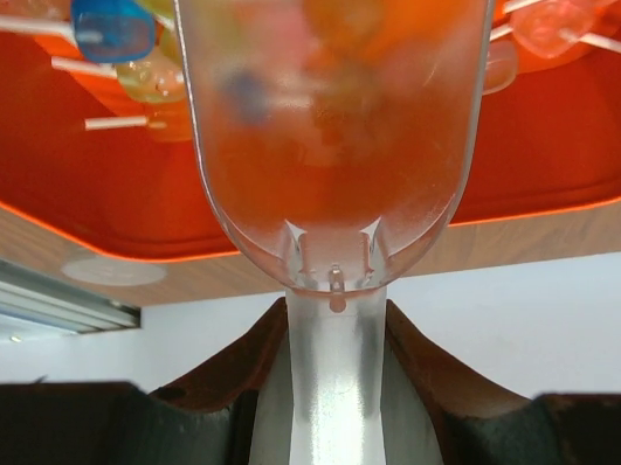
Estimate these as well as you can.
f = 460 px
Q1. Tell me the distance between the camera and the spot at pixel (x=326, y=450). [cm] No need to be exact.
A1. 11 cm.

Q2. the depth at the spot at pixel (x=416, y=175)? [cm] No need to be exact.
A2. 9 cm.

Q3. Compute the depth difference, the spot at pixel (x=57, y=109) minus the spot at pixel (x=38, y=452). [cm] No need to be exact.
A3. 12 cm.

